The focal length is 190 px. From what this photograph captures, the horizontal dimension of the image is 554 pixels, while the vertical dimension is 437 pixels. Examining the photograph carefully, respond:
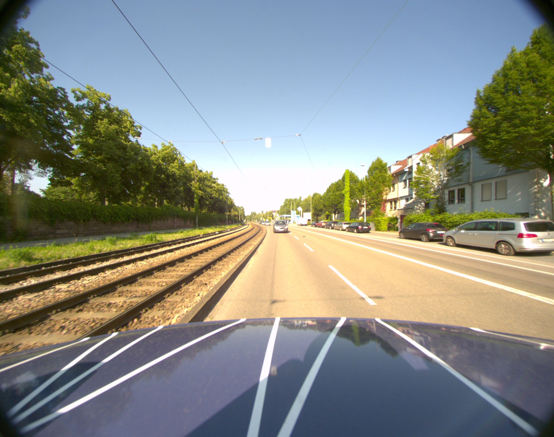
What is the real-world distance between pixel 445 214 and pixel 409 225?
3107 mm

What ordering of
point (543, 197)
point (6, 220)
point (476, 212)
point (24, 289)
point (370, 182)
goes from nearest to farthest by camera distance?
point (24, 289) → point (6, 220) → point (543, 197) → point (476, 212) → point (370, 182)

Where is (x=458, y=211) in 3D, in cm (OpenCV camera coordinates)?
(1849, -95, 1998)

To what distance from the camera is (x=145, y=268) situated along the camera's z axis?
6.92 metres

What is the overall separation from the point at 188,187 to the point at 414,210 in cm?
4223

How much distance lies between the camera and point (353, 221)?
4154 cm

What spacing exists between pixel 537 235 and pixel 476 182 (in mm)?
12555

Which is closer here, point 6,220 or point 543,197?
point 6,220

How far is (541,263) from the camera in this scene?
27.5 ft

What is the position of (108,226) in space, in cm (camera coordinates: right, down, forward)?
(-1575, 52, 1810)

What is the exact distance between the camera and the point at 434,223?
688 inches

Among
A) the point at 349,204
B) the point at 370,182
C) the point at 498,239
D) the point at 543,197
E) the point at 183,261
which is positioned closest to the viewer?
the point at 183,261

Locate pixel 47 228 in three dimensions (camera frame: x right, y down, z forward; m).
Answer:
(-15.63, 0.52, 13.18)

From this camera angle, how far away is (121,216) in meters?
19.0

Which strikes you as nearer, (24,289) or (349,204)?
(24,289)

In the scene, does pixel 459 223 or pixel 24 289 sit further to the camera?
pixel 459 223

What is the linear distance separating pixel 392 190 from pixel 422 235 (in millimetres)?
19499

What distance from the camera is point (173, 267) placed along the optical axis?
7054 millimetres

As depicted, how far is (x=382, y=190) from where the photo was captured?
28.6 metres

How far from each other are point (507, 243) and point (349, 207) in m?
30.4

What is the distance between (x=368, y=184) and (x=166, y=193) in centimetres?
3331

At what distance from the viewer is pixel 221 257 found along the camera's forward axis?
9128 mm

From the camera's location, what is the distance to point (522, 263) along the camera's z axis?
8558 mm
